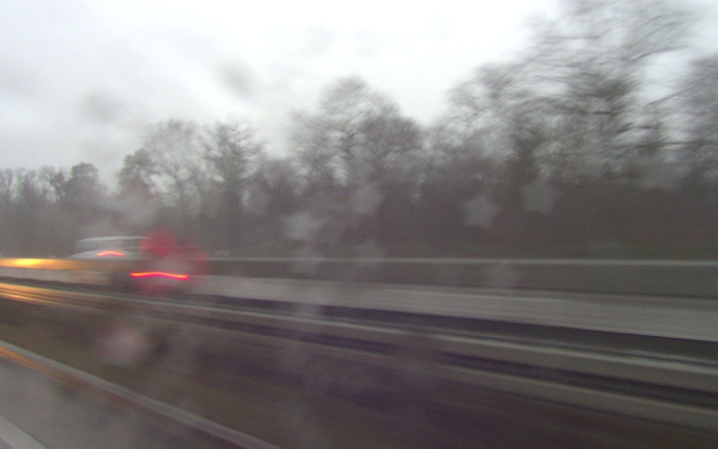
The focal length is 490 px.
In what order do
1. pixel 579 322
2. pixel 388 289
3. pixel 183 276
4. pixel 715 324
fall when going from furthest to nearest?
pixel 183 276, pixel 388 289, pixel 579 322, pixel 715 324

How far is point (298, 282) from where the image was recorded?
448cm

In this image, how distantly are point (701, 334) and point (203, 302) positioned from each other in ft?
29.2

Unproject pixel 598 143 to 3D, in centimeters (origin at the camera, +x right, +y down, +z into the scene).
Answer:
(1231, -404, 2588)

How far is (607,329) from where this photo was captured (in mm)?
3466

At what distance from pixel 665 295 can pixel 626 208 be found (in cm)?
3069

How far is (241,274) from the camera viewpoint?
5151 mm

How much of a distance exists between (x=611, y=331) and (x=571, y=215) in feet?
115

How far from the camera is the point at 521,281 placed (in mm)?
3243

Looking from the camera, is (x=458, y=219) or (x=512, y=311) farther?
(x=458, y=219)

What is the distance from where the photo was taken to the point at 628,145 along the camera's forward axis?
27601 millimetres

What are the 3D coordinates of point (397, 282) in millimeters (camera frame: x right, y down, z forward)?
(306, 449, 3879)

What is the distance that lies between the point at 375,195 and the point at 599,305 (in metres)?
36.3

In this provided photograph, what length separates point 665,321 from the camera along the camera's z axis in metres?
3.08

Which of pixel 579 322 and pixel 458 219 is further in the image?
pixel 458 219

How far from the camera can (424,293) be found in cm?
374

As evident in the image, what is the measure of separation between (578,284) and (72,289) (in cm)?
865

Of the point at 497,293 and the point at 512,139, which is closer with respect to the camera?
the point at 497,293

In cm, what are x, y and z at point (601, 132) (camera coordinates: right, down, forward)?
(1223, -448, 2541)

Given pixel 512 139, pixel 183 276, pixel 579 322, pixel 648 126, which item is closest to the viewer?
pixel 579 322

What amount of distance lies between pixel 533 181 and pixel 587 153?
11.2 feet

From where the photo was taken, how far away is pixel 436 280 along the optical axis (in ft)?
12.0

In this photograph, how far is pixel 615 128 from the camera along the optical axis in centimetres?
2969
